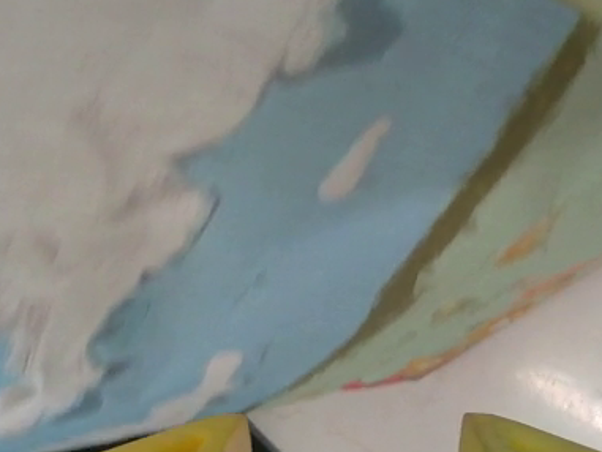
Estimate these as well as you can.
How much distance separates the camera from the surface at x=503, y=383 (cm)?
The depth is 31 centimeters.
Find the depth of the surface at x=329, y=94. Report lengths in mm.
Estimated at 106 millimeters.
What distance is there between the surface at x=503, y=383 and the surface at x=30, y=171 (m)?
~0.27 meters
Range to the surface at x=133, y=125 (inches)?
Its depth is about 4 inches.
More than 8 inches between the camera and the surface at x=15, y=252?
No.
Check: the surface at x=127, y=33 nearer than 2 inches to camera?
No.
